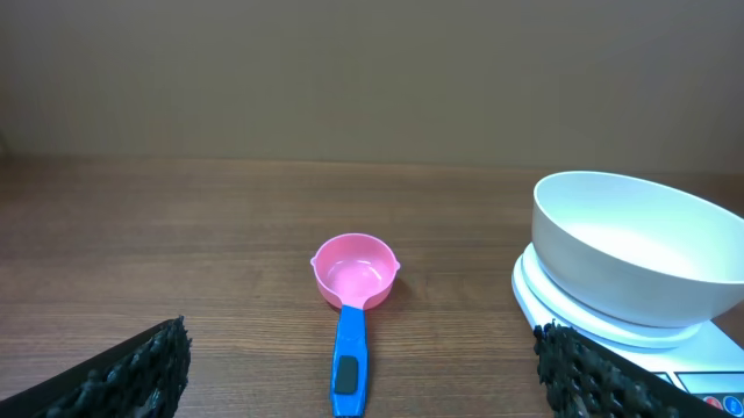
Which lies at a shorter distance from the camera: the white scale or the white bowl?

The white scale

Between the white scale at column 691, row 354 and the white bowl at column 639, row 244, how far is it (inches)?

About 4.3 inches

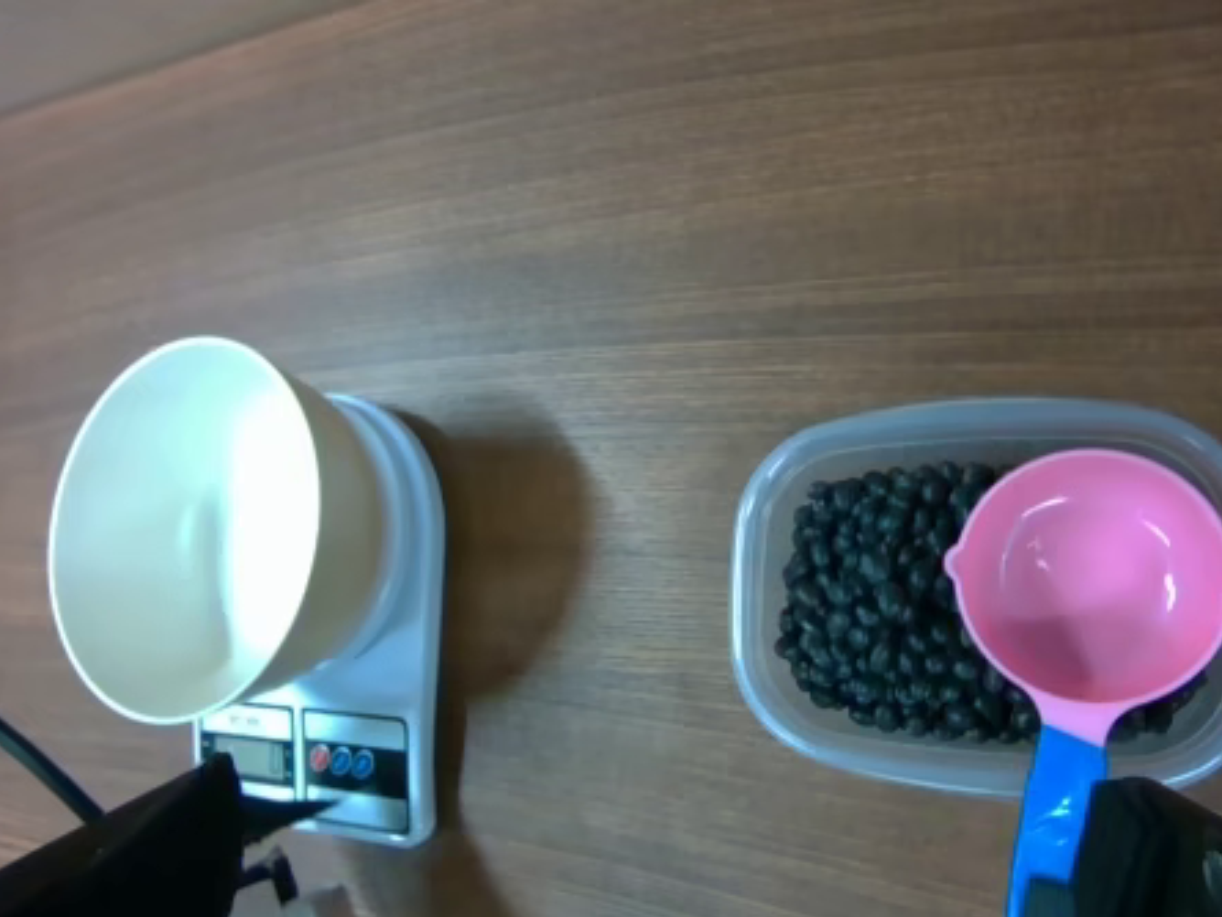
Which lies at a shorter distance from the camera: the pink scoop at column 1088, row 561 or the scale?

The pink scoop

Between the scale at column 328, row 739 and the pink scoop at column 1088, row 561, how far is it (inches)?

About 13.9 inches

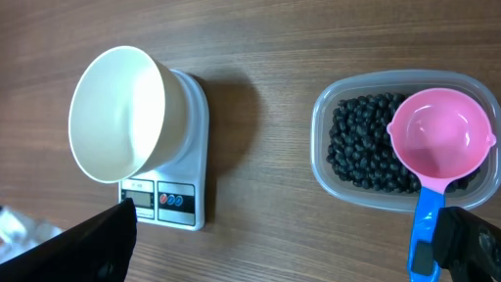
Which lies at a shorter distance from the camera: the bowl or the white scale?

The bowl

Between the bowl at column 396, row 81 and the pink scoop at column 440, row 126, how far is it (inches)?

About 2.1 inches

